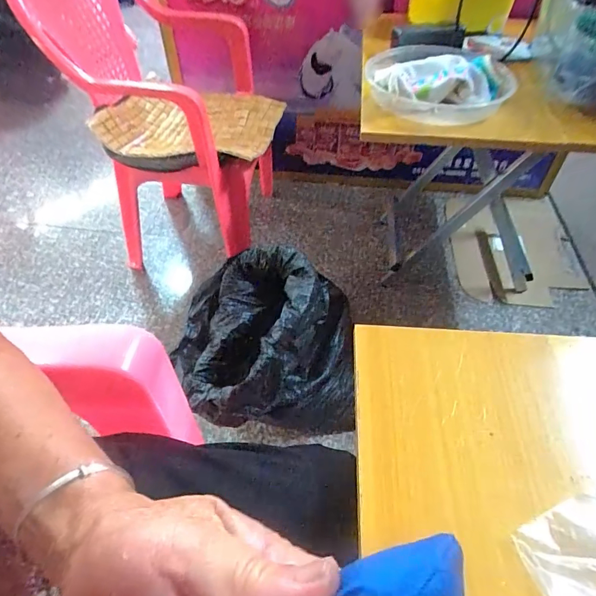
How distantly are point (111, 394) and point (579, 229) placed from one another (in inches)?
59.17

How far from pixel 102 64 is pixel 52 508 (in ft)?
3.743

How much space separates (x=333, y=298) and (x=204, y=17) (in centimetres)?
77.4

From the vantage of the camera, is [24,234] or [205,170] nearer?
[205,170]

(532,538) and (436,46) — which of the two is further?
(436,46)

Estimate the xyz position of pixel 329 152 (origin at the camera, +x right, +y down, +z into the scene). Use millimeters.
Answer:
(103, -479, 1380)

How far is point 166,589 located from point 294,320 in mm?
520

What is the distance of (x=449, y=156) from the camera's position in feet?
3.689

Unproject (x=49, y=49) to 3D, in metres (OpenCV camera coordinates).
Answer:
(-0.450, -0.450, 0.756)

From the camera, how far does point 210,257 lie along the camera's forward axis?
1.201 meters

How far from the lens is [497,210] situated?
1262 mm

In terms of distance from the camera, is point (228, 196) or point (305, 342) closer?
point (305, 342)

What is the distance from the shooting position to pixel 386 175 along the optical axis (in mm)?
1381

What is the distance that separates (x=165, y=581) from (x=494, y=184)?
887mm

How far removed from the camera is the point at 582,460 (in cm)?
29.3

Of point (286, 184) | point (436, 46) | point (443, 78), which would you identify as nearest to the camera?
point (443, 78)

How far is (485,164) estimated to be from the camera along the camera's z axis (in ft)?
4.243

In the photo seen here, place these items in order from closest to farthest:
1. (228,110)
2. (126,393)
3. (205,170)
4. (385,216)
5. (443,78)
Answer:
(126,393) → (443,78) → (205,170) → (228,110) → (385,216)

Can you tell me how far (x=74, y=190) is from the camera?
1477mm

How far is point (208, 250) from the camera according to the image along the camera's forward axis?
1219mm

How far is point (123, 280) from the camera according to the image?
1.115m

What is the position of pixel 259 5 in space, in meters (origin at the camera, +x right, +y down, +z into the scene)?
(-0.108, -0.814, 1.162)

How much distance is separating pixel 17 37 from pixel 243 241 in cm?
169.7
